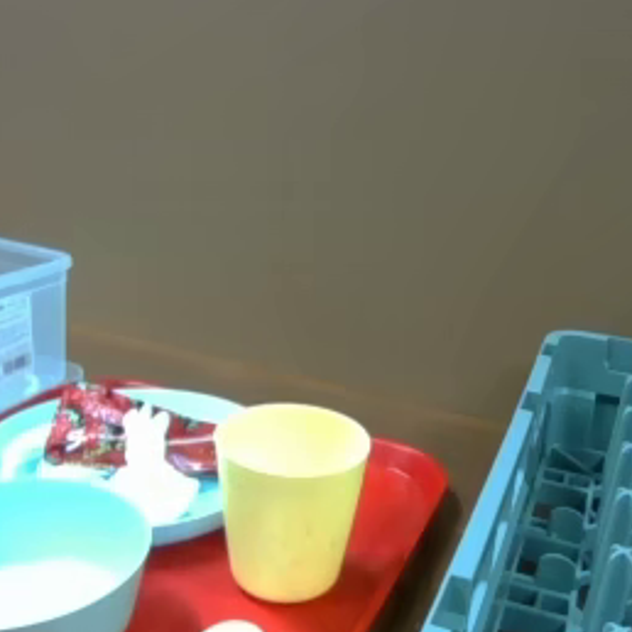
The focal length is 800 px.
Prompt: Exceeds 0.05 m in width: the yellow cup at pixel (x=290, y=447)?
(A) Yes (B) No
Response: A

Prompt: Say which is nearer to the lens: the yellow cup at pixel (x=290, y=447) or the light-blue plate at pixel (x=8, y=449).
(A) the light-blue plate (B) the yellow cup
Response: B

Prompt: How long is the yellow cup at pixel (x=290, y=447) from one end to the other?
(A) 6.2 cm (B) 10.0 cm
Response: B

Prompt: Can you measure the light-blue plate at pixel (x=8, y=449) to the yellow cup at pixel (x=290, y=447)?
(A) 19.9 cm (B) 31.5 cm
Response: A

